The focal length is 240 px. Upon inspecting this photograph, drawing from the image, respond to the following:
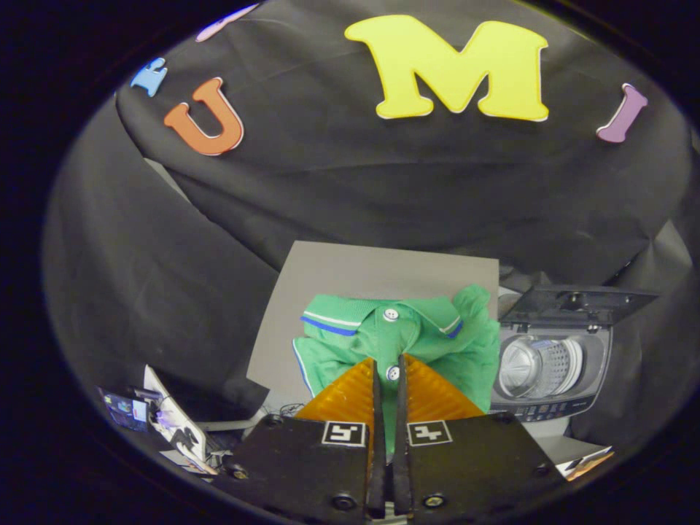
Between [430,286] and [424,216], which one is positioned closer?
[430,286]

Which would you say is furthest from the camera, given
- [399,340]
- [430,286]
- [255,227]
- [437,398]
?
[255,227]

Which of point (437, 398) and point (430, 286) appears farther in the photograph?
point (430, 286)

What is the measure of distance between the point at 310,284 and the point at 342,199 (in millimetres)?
455

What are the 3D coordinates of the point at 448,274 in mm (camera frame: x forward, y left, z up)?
(304, -135, -19)

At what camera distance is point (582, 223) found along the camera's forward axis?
516 mm

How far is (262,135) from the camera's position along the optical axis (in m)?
0.480

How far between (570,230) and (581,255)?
0.203 meters

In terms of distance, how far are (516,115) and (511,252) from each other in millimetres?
739

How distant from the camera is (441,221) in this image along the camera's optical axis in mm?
757

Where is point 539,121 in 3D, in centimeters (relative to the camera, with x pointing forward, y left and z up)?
(28.3, -38.5, 36.6)

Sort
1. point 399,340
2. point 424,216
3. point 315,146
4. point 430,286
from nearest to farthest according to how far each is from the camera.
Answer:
point 399,340, point 430,286, point 315,146, point 424,216

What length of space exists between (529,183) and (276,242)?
1061mm

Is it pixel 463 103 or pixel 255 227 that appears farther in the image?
pixel 255 227

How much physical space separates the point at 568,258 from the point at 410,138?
0.927 metres

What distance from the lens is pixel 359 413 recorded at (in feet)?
0.270

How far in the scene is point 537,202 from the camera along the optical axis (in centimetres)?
53.7

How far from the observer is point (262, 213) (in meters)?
0.867

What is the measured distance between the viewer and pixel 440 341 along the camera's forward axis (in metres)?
0.147

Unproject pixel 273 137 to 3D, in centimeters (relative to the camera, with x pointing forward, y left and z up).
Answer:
(48.6, 21.0, 35.4)

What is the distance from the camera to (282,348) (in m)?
0.320

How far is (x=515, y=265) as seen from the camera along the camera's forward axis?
92.8 centimetres

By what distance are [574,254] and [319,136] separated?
1095mm
